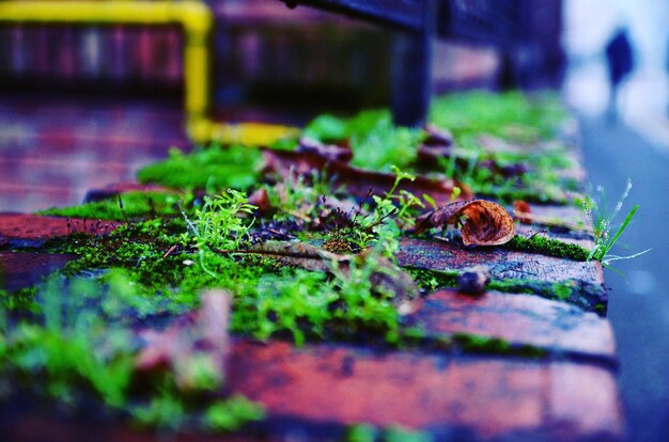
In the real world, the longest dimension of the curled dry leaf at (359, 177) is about 14.7 cm.
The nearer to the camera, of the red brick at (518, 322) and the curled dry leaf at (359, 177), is the red brick.
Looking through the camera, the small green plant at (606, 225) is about 66.6 cm away.
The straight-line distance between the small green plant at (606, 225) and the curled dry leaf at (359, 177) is 20.0 cm.
